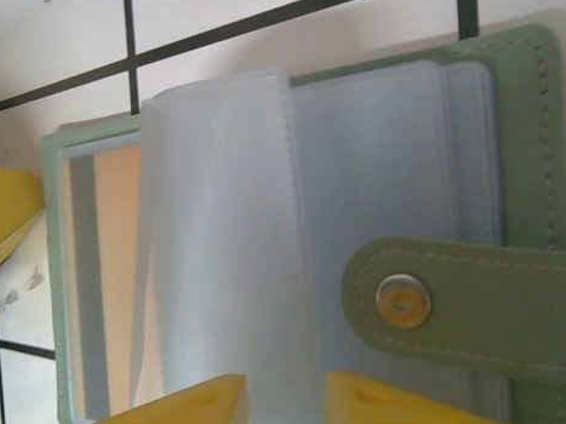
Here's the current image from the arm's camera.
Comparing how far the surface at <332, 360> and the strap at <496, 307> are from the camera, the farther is the surface at <332, 360>.
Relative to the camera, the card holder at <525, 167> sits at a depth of nine centimetres.
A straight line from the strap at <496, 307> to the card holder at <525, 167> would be three centimetres long.
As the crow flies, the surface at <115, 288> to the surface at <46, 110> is eight centimetres.
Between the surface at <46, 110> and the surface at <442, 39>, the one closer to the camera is the surface at <442, 39>.
